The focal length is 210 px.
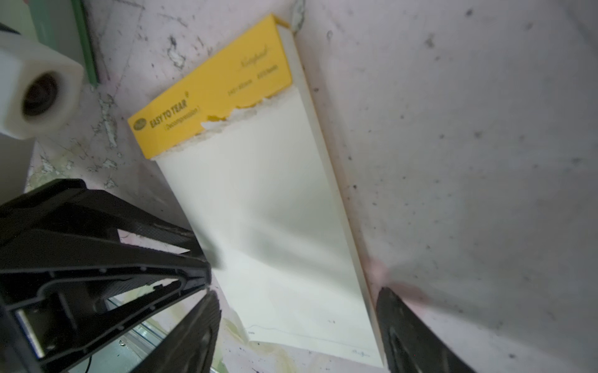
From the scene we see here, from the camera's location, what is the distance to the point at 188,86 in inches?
3.28

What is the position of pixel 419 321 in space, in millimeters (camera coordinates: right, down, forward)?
(43, 45, 73)

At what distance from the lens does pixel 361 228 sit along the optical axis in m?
0.10

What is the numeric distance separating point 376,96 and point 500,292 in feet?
0.28

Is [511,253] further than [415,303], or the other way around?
[415,303]

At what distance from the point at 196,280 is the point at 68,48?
5.48 inches

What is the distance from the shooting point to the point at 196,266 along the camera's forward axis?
0.374 ft

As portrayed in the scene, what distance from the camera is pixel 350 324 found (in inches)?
4.04

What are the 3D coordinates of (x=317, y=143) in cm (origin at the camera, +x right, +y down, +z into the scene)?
(0.8, -1.4, 7.9)

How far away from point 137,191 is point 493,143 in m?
0.20

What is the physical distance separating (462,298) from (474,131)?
65 millimetres

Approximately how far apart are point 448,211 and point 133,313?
0.15m

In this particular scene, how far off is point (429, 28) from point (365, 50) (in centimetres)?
1.9

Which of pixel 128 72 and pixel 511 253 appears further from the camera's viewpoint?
pixel 128 72

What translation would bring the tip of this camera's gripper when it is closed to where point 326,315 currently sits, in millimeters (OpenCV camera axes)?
(15, 13, 12)

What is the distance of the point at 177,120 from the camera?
0.301 feet

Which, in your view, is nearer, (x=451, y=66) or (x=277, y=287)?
(x=451, y=66)

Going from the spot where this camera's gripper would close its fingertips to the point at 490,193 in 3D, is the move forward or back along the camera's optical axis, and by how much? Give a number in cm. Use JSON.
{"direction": "back", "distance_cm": 2.4}

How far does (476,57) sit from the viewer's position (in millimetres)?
61

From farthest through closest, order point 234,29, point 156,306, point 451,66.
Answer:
point 156,306
point 234,29
point 451,66

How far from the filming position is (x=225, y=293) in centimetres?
13.8

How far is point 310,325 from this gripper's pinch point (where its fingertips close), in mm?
31

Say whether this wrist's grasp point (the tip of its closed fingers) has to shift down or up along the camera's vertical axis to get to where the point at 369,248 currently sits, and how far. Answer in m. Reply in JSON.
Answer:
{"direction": "up", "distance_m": 0.022}

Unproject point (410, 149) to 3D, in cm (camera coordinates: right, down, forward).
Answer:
(4.1, -1.1, 7.6)

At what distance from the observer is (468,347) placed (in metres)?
0.10

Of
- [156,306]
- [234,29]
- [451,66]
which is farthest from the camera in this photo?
[156,306]

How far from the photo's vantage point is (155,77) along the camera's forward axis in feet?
0.36
